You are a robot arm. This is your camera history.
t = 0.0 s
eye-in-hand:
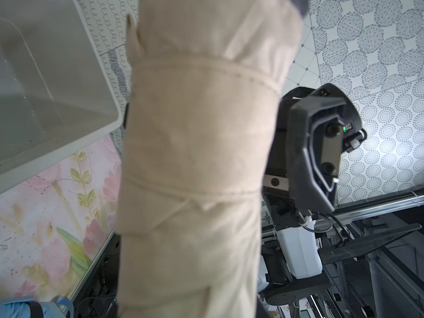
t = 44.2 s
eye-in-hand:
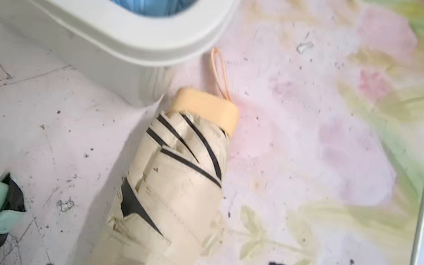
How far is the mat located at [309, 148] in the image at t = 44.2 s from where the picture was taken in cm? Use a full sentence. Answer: The camera's distance to the mat located at [309, 148] in the image at t = 44.2 s comes out to 26.7 cm.
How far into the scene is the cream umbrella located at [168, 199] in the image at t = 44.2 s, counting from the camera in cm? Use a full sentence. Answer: Along the camera's viewing axis, the cream umbrella located at [168, 199] in the image at t = 44.2 s is 18.2 cm out.
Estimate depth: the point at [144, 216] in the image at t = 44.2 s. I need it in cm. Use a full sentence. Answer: Judging by eye, the point at [144, 216] in the image at t = 44.2 s is 17.6 cm from the camera.
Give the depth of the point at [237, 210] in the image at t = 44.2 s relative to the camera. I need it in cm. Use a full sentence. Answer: The picture puts the point at [237, 210] in the image at t = 44.2 s at a depth of 23.8 cm.
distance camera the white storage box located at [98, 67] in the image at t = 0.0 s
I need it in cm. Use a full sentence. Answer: From where the picture was taken, the white storage box located at [98, 67] in the image at t = 0.0 s is about 29.4 cm away.
